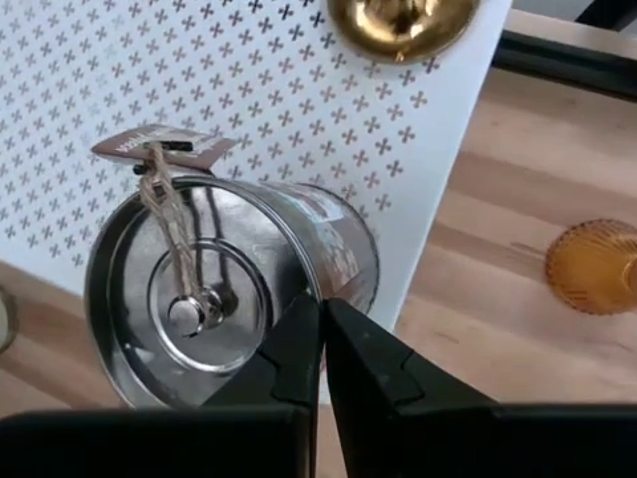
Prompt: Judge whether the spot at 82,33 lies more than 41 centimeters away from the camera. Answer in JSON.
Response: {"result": false}

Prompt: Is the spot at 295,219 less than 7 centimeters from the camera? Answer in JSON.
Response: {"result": false}

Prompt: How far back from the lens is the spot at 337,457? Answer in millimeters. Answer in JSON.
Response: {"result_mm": 366}

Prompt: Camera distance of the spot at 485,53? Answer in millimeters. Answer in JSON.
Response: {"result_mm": 191}

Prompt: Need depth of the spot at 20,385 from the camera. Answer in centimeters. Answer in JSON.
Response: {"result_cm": 41.7}

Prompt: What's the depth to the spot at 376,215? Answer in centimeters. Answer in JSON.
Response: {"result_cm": 19.8}

